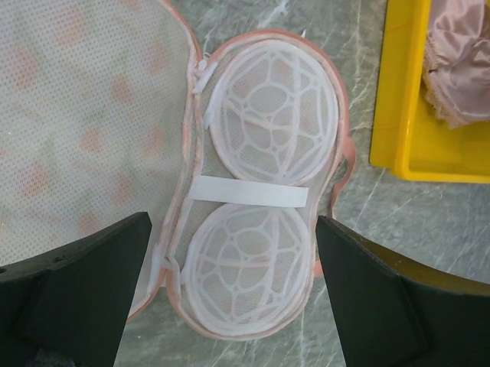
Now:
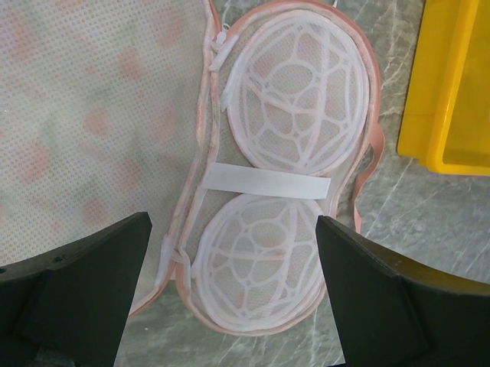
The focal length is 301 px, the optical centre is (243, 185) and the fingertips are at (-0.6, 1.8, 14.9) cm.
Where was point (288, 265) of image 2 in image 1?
[273, 271]
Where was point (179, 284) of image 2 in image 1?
[169, 291]
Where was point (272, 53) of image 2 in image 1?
[248, 77]
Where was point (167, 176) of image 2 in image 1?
[156, 189]
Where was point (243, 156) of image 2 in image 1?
[225, 169]
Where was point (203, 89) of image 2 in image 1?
[187, 109]
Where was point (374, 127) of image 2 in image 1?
[345, 140]
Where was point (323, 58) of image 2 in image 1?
[295, 80]
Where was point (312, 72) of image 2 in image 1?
[286, 92]
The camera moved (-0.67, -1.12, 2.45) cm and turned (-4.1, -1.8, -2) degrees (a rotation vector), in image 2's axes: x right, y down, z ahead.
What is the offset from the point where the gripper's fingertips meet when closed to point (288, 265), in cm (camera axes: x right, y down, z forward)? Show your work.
In image 1: (273, 271)
Lens distortion: small
With the camera's turn undone = (273, 271) rotated by (4.1, 1.8, 2) degrees = (279, 250)
Disparity in y = 250 - 265 = -15 px
Pixels from centre = 250 - 185 = 65 px
Depth = (focal length * move down - pixels from centre * move ahead) / disparity = (301 * (-1.12) - 65 * 2.45) / (-15) = (-337.12 - 159.25) / (-15) = -496.37 / (-15) = 33.1 cm
Right of the camera = (x - centre x) * depth / focal length = (288 - 243) * 33.1 / 301 = 4.9 cm
Down from the camera = (y - centre y) * depth / focal length = (265 - 185) * 33.1 / 301 = 8.8 cm
From the fingertips = (right, down, depth) - fingertips = (4.9, 8.8, 33.1) - (-0.6, 1.8, 14.9) = (5.5, 7.0, 18.2) cm
Between the fingers? no
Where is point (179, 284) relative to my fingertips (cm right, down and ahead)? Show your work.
In image 1: (169, 291)
Lens distortion: small
With the camera's turn undone = (169, 291) rotated by (4.1, 1.8, 2) degrees = (177, 264)
Disparity in y = 264 - 284 = -20 px
Pixels from centre = 264 - 185 = 79 px
Depth = (focal length * move down - pixels from centre * move ahead) / disparity = (301 * (-1.12) - 79 * 2.45) / (-20) = (-337.12 - 193.55) / (-20) = -530.67 / (-20) = 26.5 cm
Right of the camera: about -5.7 cm
Down from the camera: about 8.9 cm
From the fingertips = (right, down, depth) - fingertips = (-5.7, 8.9, 26.5) - (-0.6, 1.8, 14.9) = (-5.1, 7.1, 11.6) cm
Between the fingers? no
